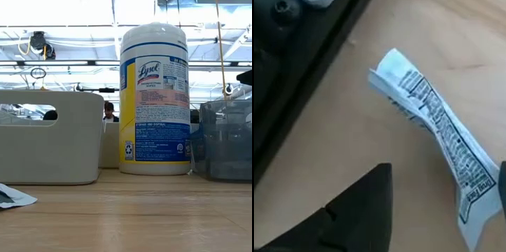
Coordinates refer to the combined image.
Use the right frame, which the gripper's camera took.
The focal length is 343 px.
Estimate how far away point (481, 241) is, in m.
0.106
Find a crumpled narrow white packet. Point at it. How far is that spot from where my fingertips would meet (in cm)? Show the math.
Where the fingertips would meet: pixel (444, 173), depth ≈ 11.0 cm
Crumpled narrow white packet: pixel (462, 155), depth ≈ 10.8 cm
Forward = object depth − fingertip depth = 10.8 − 11.0 = -0.2 cm
Right of the fingertips ≈ 0.6 cm
Down from the fingertips ≈ -0.6 cm
Straight-line distance = √(forward² + right² + down²) = √((-0.2)² + 0.6² + (-0.6)²) = 0.9 cm
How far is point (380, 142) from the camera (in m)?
0.112
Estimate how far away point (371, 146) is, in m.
0.112
